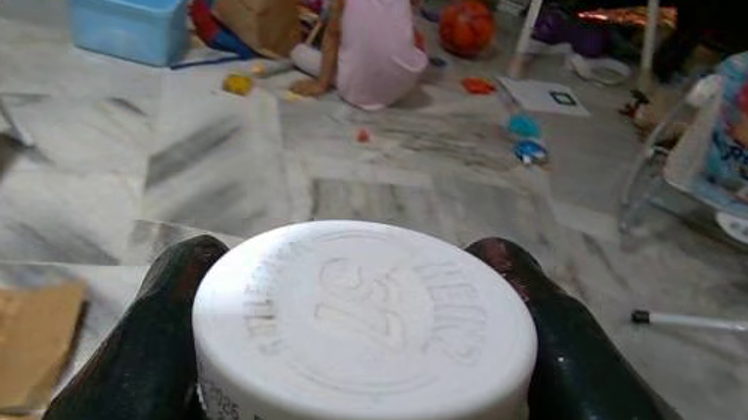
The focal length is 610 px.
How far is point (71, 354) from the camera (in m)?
0.952
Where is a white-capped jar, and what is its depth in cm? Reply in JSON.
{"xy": [368, 353], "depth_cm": 6.1}
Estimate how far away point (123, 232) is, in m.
1.158
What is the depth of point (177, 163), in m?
1.338
